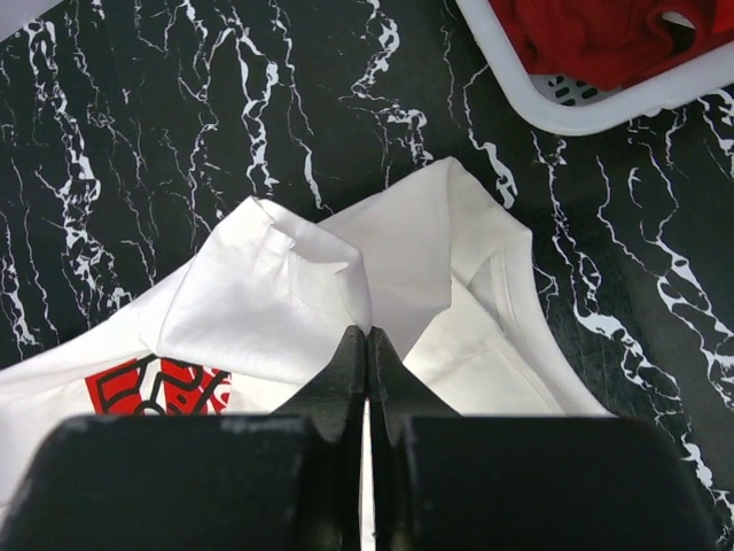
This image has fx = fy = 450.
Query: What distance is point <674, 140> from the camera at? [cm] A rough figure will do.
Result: ~30 cm
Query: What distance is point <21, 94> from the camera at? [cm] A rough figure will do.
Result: ~47 cm
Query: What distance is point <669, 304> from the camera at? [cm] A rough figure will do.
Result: ~30 cm
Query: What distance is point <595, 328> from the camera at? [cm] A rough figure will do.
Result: ~31 cm
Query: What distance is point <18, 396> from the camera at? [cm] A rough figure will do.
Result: ~45 cm
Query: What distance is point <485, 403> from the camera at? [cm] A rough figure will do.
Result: ~33 cm
